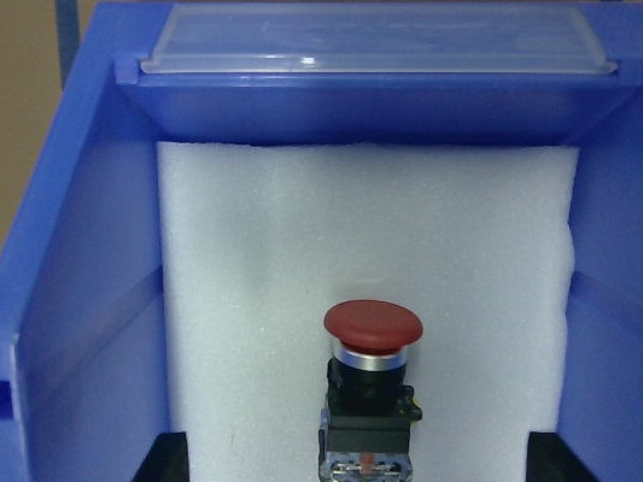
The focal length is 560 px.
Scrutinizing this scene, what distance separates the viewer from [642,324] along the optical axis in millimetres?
186

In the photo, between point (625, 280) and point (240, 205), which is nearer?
point (625, 280)

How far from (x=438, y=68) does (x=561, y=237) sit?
95 mm

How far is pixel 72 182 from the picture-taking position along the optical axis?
0.519 feet

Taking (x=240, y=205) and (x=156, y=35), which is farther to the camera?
(x=240, y=205)

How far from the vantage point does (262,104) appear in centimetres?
20.0

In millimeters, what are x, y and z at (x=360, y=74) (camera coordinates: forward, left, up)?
(186, -13, 56)

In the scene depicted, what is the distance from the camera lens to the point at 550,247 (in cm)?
23.3

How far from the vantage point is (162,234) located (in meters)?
0.232

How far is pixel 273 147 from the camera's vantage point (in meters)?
0.227

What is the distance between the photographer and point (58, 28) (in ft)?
0.808

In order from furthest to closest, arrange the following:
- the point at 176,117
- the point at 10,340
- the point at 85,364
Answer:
1. the point at 176,117
2. the point at 85,364
3. the point at 10,340

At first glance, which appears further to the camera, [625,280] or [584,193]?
[584,193]

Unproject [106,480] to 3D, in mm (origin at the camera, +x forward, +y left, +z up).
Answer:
(183, 70, -79)

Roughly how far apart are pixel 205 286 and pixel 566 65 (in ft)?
0.523

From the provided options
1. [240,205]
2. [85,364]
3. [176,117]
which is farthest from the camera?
[240,205]

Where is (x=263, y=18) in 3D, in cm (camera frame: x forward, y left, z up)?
(19.8, 2.0, 7.9)

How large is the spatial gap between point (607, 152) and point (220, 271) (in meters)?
0.157

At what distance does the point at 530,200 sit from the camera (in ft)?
0.754

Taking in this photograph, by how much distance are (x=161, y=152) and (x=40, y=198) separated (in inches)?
3.10

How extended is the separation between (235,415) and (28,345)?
0.422ft

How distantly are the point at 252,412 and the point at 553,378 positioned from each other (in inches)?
5.21

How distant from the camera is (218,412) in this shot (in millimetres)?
247
